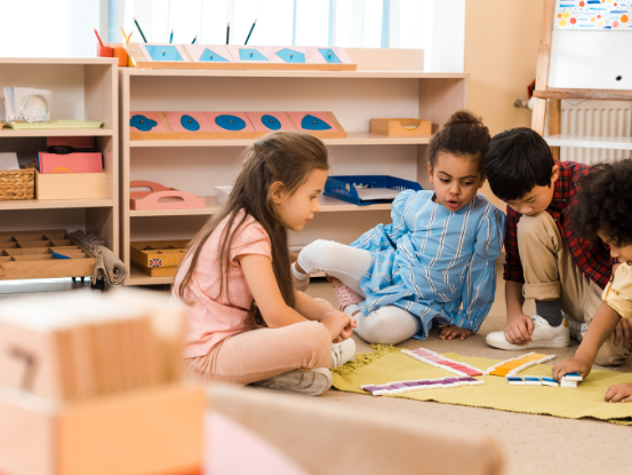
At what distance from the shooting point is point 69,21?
2.78 m

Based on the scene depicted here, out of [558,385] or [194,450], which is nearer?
[194,450]

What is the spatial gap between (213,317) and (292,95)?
1627mm

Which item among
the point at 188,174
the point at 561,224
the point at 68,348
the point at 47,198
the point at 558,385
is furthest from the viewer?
the point at 188,174

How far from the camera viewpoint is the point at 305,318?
172 cm

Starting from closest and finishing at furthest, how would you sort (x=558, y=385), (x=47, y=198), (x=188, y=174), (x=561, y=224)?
(x=558, y=385) → (x=561, y=224) → (x=47, y=198) → (x=188, y=174)

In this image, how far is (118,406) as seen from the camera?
37 cm

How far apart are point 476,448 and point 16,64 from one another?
2.62 m

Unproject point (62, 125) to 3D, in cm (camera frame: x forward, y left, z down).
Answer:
(248, 81, -36)

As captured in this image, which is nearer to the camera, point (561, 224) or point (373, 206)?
point (561, 224)

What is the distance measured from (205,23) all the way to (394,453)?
2.73 m

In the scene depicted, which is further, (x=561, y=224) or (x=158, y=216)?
(x=158, y=216)

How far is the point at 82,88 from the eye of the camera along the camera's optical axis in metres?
2.83

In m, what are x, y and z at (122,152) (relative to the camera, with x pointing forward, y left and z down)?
(2.56, 0.63, -0.28)

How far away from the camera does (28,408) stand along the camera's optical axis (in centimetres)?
36

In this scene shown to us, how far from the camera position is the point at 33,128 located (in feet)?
8.05

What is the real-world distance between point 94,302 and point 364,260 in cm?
181

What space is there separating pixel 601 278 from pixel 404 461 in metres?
1.66

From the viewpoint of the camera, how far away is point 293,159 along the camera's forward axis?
1.62 meters

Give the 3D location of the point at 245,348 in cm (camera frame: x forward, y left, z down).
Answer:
(157, 14, 22)

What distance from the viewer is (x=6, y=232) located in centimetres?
274

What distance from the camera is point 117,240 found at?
255 cm

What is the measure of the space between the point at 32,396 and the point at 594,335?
153 cm
